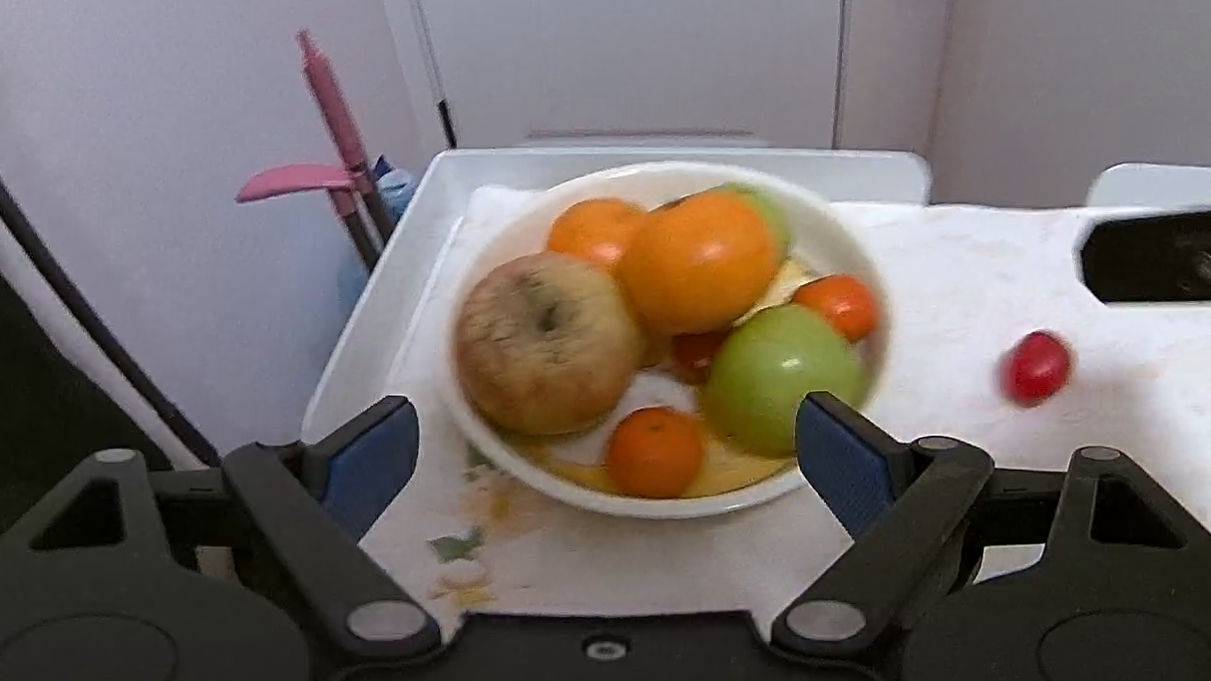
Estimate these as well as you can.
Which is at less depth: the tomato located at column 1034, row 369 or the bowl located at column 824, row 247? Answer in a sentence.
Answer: It looks like the tomato is nearer.
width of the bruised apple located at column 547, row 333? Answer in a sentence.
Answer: It's about 69 mm across.
